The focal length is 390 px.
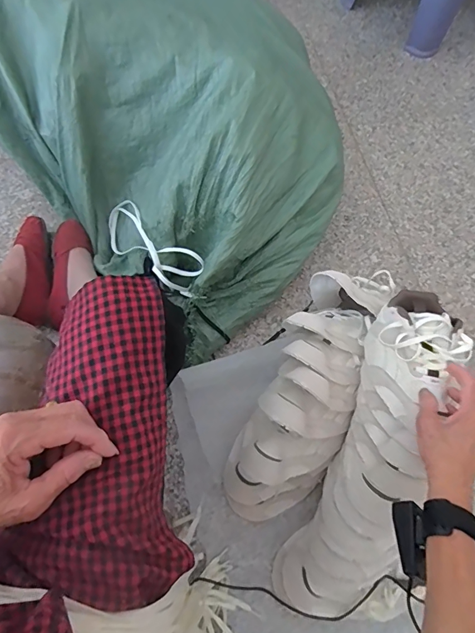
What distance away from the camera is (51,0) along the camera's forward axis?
2.003 ft

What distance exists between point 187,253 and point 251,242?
120 millimetres

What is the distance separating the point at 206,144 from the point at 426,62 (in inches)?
35.57

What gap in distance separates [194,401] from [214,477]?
5.23 inches

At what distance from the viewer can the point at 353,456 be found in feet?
1.93

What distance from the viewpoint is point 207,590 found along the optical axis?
2.025ft

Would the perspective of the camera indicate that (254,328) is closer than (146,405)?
No

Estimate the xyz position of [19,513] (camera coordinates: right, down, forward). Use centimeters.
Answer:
(-16.1, 14.5, 29.8)

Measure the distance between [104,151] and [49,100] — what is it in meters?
0.12

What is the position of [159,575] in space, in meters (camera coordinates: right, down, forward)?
(-0.066, 0.220, 0.345)

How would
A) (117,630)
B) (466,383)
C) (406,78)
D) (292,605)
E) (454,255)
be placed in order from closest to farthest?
(117,630) → (466,383) → (292,605) → (454,255) → (406,78)

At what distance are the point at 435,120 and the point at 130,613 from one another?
1.23 meters

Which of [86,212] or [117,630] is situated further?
[86,212]

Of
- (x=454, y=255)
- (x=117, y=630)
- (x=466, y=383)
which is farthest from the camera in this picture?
(x=454, y=255)

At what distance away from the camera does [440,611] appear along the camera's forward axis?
34.0cm

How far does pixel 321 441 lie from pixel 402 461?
0.14 metres

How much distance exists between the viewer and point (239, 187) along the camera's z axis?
25.67 inches

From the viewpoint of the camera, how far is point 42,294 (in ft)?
2.48

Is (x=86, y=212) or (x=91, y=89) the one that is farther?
(x=86, y=212)

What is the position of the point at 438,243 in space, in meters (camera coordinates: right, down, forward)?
(0.466, -0.171, 0.906)

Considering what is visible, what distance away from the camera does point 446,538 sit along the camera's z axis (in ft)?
1.23

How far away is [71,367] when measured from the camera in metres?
0.36

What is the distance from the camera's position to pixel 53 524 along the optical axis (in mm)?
334
